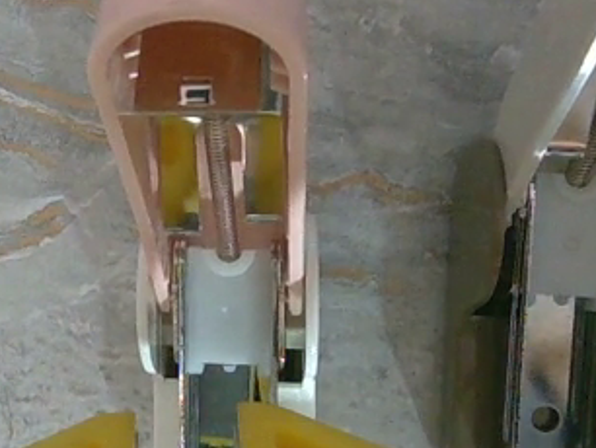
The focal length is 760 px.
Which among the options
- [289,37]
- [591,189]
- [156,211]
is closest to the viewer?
[289,37]

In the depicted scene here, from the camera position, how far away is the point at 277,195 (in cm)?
10.0

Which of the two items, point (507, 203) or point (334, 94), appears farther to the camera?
point (334, 94)

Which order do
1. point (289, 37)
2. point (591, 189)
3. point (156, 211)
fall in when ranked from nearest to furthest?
point (289, 37) → point (156, 211) → point (591, 189)

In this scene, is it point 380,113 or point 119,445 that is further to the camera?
point 380,113

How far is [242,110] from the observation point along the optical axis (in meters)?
0.07

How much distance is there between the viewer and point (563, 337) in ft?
0.40

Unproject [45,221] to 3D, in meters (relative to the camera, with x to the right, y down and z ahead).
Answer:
(-0.047, 0.000, 0.136)

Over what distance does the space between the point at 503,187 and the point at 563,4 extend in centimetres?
3.0

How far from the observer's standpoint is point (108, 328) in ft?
0.45

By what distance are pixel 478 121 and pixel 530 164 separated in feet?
0.11

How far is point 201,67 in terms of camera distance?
7.3 cm

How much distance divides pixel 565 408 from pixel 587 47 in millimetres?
64

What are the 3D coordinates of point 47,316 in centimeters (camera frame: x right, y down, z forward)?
(-4.6, 1.7, 13.7)

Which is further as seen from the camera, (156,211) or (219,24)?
(156,211)

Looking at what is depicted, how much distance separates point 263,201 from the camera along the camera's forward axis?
0.10 meters

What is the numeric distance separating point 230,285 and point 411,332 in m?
0.04

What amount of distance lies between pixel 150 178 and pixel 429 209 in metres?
0.06

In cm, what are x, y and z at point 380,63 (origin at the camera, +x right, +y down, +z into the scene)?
(1.4, -2.9, 13.6)

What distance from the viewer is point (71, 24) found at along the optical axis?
13.5cm

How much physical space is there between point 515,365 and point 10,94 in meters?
0.10

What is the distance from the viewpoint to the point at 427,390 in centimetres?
13.9

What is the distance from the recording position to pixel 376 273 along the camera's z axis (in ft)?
0.45
